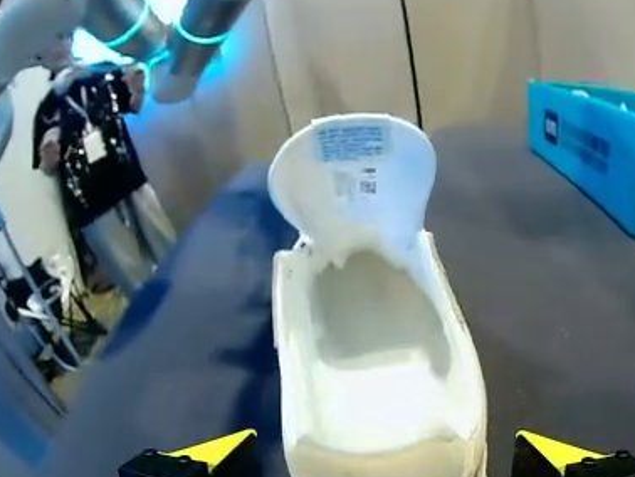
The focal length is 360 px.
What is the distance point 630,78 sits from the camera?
114.4 centimetres

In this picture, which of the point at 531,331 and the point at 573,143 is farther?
the point at 573,143

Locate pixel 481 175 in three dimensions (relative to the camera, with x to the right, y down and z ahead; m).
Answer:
(0.248, -0.107, 0.505)

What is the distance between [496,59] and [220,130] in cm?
152.6

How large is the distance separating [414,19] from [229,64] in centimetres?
101.9

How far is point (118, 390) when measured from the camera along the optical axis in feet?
0.97

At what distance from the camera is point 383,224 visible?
18.3 centimetres

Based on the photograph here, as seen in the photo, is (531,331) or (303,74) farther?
(303,74)

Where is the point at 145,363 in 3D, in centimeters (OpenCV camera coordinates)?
(-18.4, 11.7, 31.9)

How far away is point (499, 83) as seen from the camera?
1445 millimetres

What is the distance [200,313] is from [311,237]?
0.759ft

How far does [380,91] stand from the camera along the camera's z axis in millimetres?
1516

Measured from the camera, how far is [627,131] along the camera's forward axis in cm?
27.0

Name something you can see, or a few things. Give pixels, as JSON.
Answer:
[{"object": "shoe", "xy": [368, 351]}]

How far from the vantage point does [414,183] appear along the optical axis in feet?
0.54

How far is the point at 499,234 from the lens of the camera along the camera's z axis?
35.1 centimetres

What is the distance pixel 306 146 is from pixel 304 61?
1.72m

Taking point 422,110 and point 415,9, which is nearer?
point 415,9
